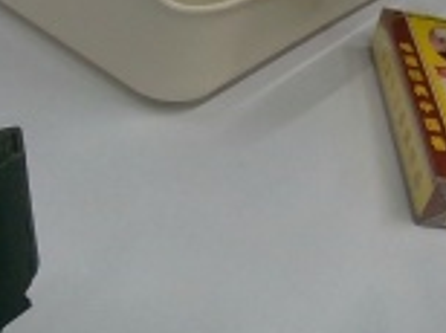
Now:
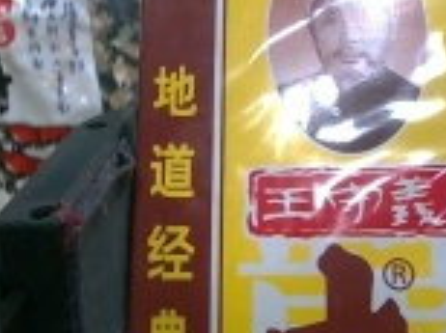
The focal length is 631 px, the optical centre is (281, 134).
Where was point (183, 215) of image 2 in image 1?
out of view
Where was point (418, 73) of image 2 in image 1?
out of view
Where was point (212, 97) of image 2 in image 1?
out of view
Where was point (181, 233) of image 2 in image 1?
out of view
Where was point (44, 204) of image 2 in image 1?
on the gripper
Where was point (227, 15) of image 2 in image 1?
out of view
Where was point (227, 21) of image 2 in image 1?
out of view
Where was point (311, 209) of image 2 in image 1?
out of view
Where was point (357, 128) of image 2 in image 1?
out of view
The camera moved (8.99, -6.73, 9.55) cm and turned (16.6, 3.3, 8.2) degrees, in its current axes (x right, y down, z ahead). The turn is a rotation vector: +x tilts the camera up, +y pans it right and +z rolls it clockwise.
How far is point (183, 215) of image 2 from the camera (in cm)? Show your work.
In image 1: out of view, so can't triangulate
Depth by eye ≈ 7.6 cm
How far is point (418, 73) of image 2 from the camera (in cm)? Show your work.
In image 1: out of view, so can't triangulate
Depth by eye ≈ 8.1 cm
